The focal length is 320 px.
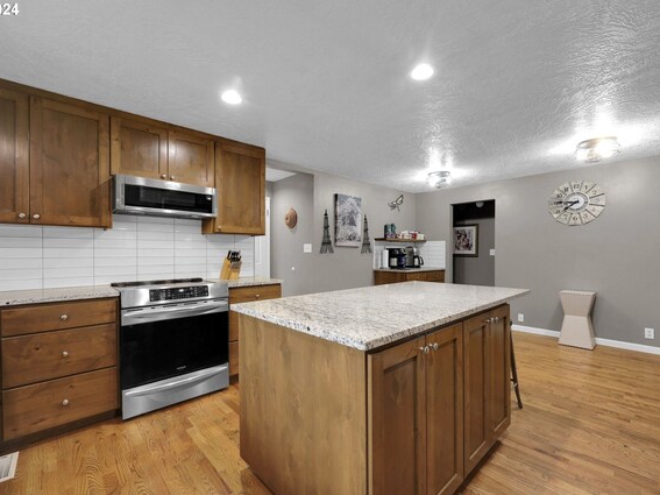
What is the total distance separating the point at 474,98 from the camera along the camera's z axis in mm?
2264

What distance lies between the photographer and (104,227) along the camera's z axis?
252 centimetres

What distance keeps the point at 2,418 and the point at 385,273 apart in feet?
14.0

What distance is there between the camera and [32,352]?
200cm

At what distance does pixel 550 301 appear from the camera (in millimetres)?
4309

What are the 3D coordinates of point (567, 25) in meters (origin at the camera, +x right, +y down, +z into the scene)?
(1.14, -1.07, 1.50)

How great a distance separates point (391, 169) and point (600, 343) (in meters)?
3.41

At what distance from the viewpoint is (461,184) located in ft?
16.9

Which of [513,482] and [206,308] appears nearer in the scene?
[513,482]

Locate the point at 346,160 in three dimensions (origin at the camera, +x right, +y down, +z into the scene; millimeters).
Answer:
(203, -1061, 3875)

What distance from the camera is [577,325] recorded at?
3821mm

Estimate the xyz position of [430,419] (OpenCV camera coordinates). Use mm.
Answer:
(415, 711, 1306)

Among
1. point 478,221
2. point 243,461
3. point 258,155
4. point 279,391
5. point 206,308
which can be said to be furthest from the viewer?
point 478,221

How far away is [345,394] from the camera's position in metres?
1.14

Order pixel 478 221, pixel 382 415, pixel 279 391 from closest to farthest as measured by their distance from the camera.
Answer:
1. pixel 382 415
2. pixel 279 391
3. pixel 478 221

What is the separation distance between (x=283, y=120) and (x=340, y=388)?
89.1 inches

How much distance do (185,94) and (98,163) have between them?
2.87ft

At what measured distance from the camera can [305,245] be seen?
462 centimetres

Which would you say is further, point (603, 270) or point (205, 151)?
point (603, 270)

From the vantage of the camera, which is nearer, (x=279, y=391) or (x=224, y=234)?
(x=279, y=391)

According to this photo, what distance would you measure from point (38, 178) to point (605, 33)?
3476 mm

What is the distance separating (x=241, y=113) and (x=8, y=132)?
148cm

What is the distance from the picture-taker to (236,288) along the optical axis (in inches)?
113
